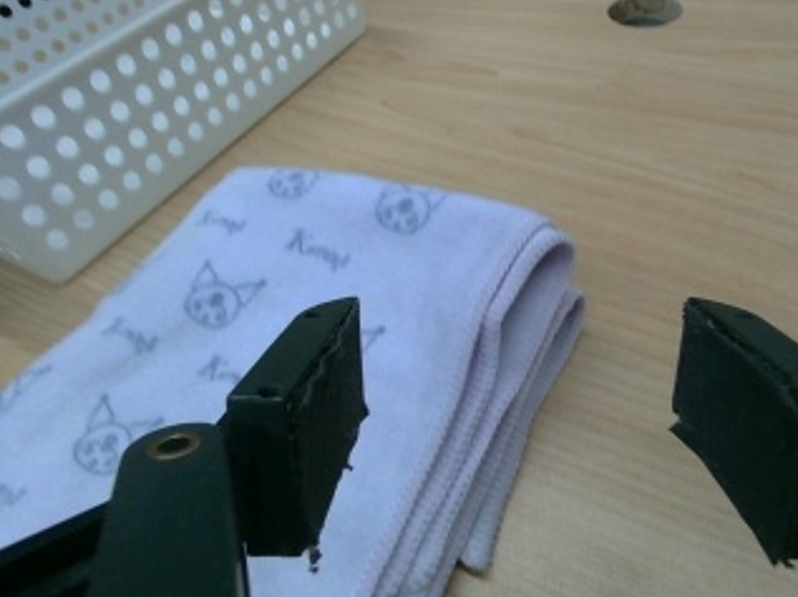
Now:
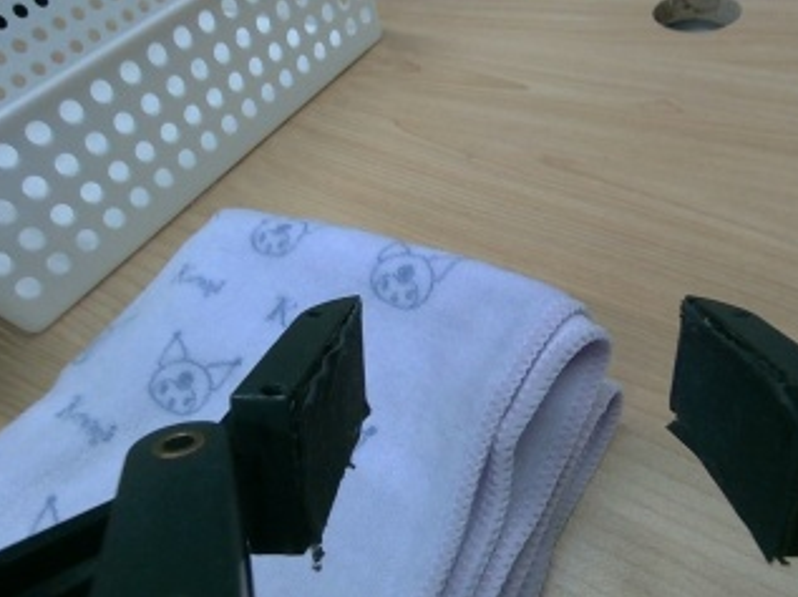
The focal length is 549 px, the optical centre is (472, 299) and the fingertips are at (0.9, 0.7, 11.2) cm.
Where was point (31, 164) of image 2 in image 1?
[35, 146]
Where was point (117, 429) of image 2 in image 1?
[158, 341]
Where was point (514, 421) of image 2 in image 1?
[500, 304]
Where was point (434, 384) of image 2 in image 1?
[432, 288]
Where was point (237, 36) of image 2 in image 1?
[224, 34]
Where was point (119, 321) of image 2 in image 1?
[151, 258]
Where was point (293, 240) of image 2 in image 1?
[306, 184]
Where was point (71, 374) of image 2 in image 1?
[109, 303]
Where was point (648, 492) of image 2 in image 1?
[608, 379]
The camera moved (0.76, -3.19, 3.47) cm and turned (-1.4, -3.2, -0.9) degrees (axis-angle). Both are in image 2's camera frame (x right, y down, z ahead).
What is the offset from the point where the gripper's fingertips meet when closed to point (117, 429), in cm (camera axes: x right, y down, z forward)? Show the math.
Match in image 1: (158, 341)
Lens distortion: small
With the camera's turn undone = (158, 341) rotated by (1.4, 3.2, 0.9) degrees = (197, 322)
Shift in y = 322 - 429 = -107 px
Pixels from centre = 322 - 299 = 23 px
Depth = (focal length · move down - pixels from centre · move ahead) / shift = (549 · (-3.19) - 23 · 3.47) / (-107) = (-1751.31 - 79.81) / (-107) = -1831.12 / (-107) = 17.1 cm
Right of the camera ≈ -11.2 cm
Down from the camera ≈ 4.1 cm
From the fingertips = (right, down, depth) - fingertips = (-11.2, 4.1, 17.1) - (0.9, 0.7, 11.2) = (-12.1, 3.4, 5.9) cm
Between the fingers? no
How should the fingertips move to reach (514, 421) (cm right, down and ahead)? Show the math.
Match in image 1: (500, 304)
Lens distortion: small
With the camera's turn undone = (500, 304) rotated by (1.4, 3.2, 0.9) degrees = (531, 291)
Shift in y = 291 - 421 = -130 px
Pixels from centre = 291 - 299 = -8 px
Depth = (focal length · move down - pixels from centre · move ahead) / shift = (549 · (-3.19) - (-8) · 3.47) / (-130) = (-1751.31 - (-27.76)) / (-130) = -1723.55 / (-130) = 13.3 cm
Right of the camera = (x - centre x) · depth / focal length = (514 - 472) · 13.3 / 549 = 1.0 cm
Down from the camera = (y - centre y) · depth / focal length = (421 - 299) · 13.3 / 549 = 3.0 cm
From the fingertips = (right, down, depth) - fingertips = (1.0, 3.0, 13.3) - (0.9, 0.7, 11.2) = (0.1, 2.3, 2.1) cm
Between the fingers? no
